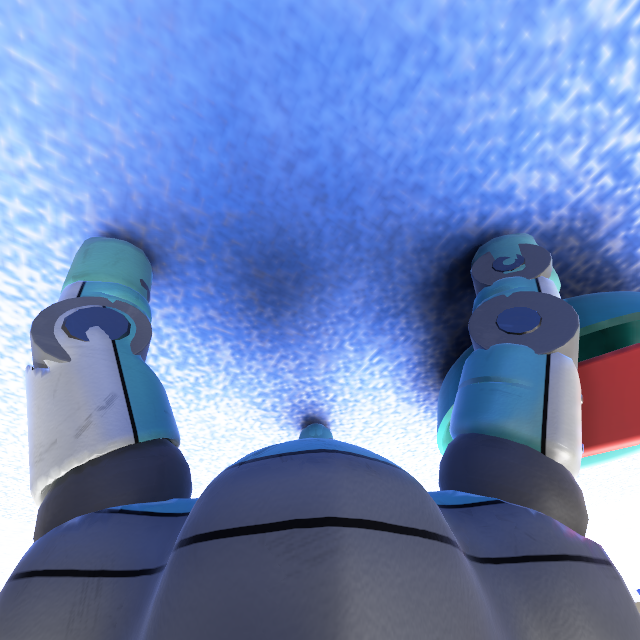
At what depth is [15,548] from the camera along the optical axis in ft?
1.128

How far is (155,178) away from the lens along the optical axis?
86 millimetres

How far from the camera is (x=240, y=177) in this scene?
8.6 centimetres

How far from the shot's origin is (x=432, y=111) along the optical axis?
7.7 centimetres

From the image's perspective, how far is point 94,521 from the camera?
0.041 meters

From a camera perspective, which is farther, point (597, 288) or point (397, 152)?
point (597, 288)

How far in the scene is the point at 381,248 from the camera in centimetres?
10.2

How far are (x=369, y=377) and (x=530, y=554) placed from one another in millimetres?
112

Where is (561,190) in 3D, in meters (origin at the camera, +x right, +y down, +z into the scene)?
(0.083, -0.044, 0.091)

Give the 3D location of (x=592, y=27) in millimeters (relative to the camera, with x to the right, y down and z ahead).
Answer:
(69, -74, 67)

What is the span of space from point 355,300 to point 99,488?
0.317ft

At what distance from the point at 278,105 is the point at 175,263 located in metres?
0.066

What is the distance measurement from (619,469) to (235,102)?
1.254 ft

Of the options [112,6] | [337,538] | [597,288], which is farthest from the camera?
[597,288]

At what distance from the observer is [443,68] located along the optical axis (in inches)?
2.80

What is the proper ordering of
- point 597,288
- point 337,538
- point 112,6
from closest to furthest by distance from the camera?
point 337,538
point 112,6
point 597,288

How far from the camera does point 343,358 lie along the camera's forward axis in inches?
5.48

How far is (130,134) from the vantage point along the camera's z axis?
78 millimetres

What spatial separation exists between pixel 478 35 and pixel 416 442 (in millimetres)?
210

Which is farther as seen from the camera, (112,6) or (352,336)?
(352,336)

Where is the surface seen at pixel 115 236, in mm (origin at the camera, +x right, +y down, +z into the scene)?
(-75, -30, 97)

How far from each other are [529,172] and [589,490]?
34.5 cm
